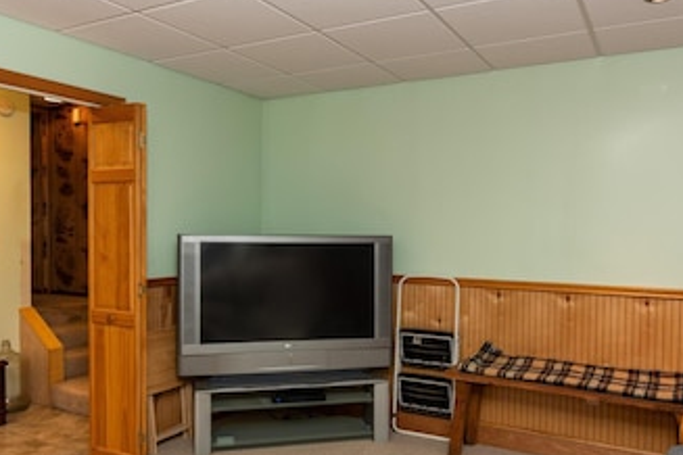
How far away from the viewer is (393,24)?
3241 mm

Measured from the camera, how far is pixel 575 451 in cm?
385

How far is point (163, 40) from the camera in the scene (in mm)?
3568

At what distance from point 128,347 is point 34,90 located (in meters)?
1.53

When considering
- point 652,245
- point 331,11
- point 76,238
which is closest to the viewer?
point 331,11

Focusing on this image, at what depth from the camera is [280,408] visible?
433cm

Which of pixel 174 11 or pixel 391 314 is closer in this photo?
pixel 174 11

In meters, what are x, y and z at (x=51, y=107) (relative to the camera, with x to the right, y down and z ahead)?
(-3.25, -1.34, 7.02)

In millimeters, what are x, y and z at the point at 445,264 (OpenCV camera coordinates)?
(742, 266, 4402)

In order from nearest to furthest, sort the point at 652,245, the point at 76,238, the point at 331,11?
the point at 331,11, the point at 652,245, the point at 76,238

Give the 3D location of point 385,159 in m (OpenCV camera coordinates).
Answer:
(0.33, -0.50, 4.62)

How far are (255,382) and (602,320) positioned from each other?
224 cm

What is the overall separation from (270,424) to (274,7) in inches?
108

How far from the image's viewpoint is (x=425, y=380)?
4259 millimetres

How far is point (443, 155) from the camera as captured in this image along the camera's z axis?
4397 mm

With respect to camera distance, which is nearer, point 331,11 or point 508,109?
point 331,11

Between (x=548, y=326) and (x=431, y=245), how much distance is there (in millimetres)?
973

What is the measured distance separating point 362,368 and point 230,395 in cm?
90

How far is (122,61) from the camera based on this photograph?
3865 mm

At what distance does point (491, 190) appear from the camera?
13.9 ft

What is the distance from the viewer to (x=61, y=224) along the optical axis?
711 cm

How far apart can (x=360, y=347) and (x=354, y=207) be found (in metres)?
1.12

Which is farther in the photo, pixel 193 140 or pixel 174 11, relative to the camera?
pixel 193 140
